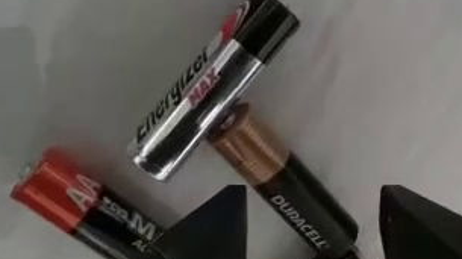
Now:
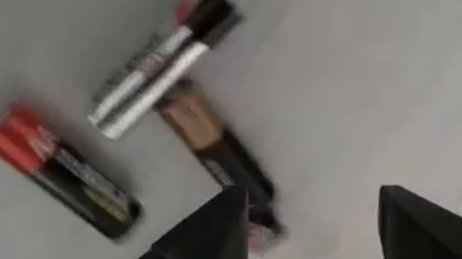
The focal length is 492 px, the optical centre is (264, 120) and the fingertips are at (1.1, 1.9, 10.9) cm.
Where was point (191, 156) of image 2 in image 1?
[253, 192]
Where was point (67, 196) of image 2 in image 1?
[115, 252]
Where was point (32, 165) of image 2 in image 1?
[72, 218]
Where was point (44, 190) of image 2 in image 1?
[89, 247]
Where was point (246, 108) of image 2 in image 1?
[310, 134]
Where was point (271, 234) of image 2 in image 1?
out of view
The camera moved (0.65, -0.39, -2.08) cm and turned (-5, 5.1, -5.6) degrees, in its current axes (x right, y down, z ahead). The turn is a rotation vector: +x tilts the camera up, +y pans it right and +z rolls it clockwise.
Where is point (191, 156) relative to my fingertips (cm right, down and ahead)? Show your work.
In image 1: (253, 192)
Lens distortion: small
With the camera's turn undone = (253, 192) rotated by (5, -5.1, 5.6) degrees = (204, 145)
Shift in x = 204 − 191 = 13 px
Pixels from centre = 204 − 264 = -60 px
Depth = (focal length × move right − pixels from centre × move ahead) / shift = (492 × 0.65 − (-60) × (-2.08)) / 13 = (319.8 − 124.8) / 13 = 195 / 13 = 15.0 cm
Right of the camera = (x − centre x) × depth / focal length = (191 − 264) × 15.0 / 492 = -2.2 cm
Down from the camera = (y − centre y) × depth / focal length = (156 − 120) × 15.0 / 492 = 1.1 cm
Offset = (right, down, depth) − fingertips = (-2.2, 1.1, 15.0) − (1.1, 1.9, 10.9) = (-3.3, -0.8, 4.1) cm
Between the fingers? no
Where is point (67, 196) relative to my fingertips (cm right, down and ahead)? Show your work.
In image 1: (115, 252)
Lens distortion: small
With the camera's turn undone = (115, 252) rotated by (5, -5.1, 5.6) degrees = (59, 193)
Shift in x = 59 − 67 = -8 px, too small to triangulate
Depth ≈ 13.4 cm
Right of the camera = (x − centre x) × depth / focal length = (67 − 264) × 13.4 / 492 = -5.4 cm
Down from the camera = (y − centre y) × depth / focal length = (196 − 120) × 13.4 / 492 = 2.1 cm
Offset = (right, down, depth) − fingertips = (-5.4, 2.1, 13.4) − (1.1, 1.9, 10.9) = (-6.5, 0.2, 2.5) cm
Between the fingers? no
